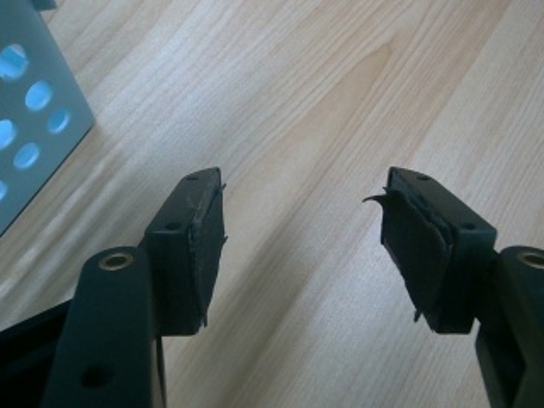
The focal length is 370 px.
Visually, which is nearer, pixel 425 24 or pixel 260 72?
pixel 260 72

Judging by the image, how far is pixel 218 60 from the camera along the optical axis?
164mm

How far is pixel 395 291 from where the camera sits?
0.146m

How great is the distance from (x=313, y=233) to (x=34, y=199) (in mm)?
106

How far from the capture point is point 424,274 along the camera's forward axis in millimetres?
86

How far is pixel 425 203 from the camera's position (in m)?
0.087

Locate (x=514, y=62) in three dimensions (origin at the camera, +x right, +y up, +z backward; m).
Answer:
(0.126, 0.074, -0.187)

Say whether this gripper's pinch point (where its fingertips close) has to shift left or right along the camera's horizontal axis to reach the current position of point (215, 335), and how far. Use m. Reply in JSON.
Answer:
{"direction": "left", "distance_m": 0.028}

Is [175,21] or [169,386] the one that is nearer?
[169,386]

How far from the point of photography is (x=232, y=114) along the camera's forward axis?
158 mm

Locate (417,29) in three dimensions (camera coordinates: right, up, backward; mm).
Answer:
(74, 88, -184)

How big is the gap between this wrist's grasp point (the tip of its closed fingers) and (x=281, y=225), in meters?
0.042

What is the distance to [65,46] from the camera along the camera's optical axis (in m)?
0.156

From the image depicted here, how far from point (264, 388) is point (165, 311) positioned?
69mm

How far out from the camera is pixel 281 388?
0.131m

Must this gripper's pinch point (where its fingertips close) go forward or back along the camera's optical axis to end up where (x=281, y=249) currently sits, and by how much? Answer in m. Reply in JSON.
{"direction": "forward", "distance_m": 0.037}

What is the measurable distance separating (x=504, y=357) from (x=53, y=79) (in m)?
0.133

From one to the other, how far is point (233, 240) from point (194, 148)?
0.134ft

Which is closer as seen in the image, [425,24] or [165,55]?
[165,55]

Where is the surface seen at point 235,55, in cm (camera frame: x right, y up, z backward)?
(-1.6, 6.7, -16.6)

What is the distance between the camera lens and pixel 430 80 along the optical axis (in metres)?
0.176

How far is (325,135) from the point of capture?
161mm

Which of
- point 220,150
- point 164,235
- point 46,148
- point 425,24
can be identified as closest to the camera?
point 164,235

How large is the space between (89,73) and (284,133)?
3.34 inches

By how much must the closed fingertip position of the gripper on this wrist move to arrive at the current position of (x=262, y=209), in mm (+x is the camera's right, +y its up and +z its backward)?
(-11, -7, -40)

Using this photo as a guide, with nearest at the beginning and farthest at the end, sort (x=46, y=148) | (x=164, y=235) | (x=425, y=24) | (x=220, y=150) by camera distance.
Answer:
1. (x=164, y=235)
2. (x=46, y=148)
3. (x=220, y=150)
4. (x=425, y=24)

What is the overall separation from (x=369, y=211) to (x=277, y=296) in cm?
5.2
